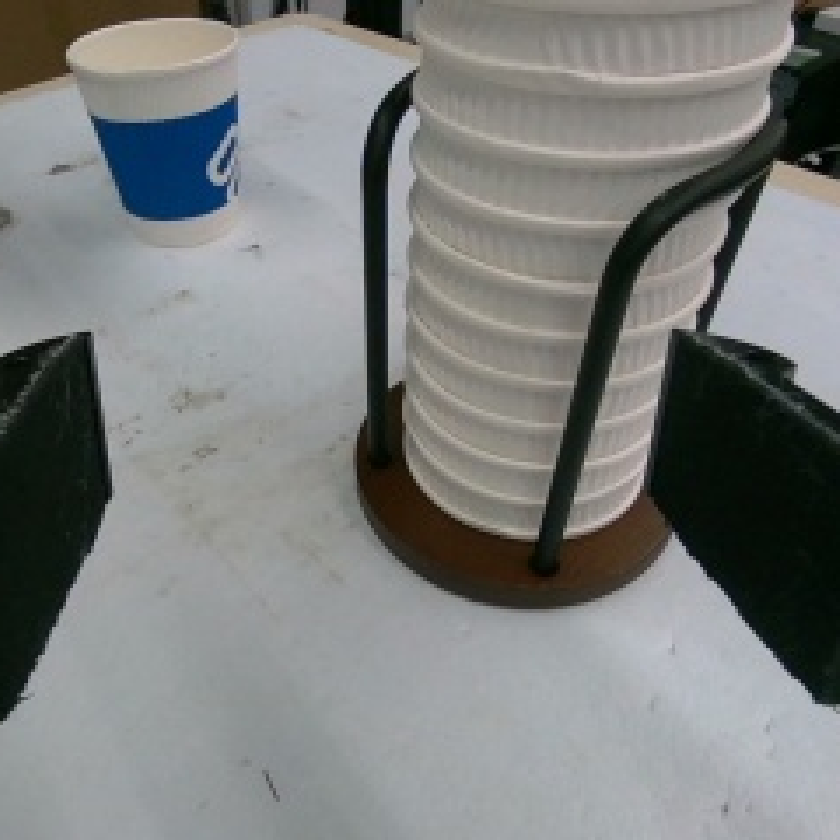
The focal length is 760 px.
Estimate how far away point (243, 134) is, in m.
0.49
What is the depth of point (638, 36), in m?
0.13
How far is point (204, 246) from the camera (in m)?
0.39
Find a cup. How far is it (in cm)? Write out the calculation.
Position in the image: (173, 204)
Edge pixels: (99, 133), (236, 133)
Size in the image = 236 - 99 = 137 px
True size ~ 6.3 cm
Depth = focal length * true size / size in the image = 760 * 6.3 / 137 = 34.9 cm
